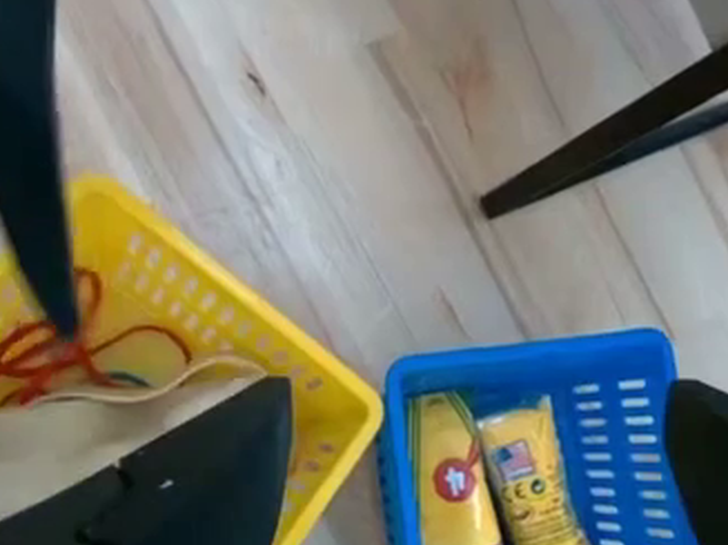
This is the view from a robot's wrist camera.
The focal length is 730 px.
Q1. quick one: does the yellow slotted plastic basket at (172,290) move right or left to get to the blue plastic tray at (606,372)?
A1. right

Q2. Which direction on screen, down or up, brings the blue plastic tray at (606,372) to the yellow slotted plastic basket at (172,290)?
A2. up

